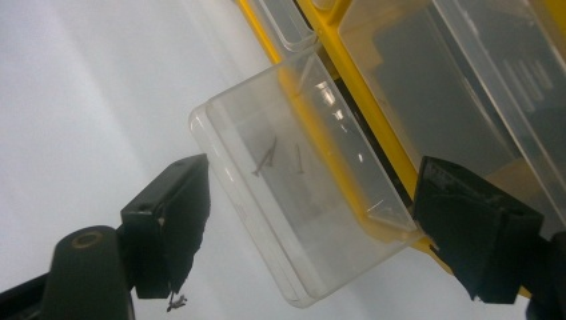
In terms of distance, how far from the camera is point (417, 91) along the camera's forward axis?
14.3 cm

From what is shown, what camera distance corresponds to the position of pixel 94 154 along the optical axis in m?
0.242

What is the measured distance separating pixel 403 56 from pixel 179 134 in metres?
0.186

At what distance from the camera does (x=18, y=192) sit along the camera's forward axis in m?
0.234

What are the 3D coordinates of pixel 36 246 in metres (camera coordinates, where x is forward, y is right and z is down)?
(0.234, -0.199, 0.070)

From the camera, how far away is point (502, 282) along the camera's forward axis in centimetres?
6.8

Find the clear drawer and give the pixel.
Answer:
[301,200]

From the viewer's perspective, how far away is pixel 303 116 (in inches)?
9.45

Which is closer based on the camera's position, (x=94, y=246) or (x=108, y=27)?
(x=94, y=246)

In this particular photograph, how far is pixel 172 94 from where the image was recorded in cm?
25.2

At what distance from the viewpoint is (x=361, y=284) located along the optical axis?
25.5 centimetres

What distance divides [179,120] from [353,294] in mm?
215

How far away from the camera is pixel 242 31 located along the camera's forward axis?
261 mm

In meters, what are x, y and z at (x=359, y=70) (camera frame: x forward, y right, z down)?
(0.139, 0.037, -0.044)

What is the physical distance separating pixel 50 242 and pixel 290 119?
224 millimetres

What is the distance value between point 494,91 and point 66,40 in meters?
0.308

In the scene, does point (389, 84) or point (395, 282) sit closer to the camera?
point (389, 84)

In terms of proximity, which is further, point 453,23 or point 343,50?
point 343,50
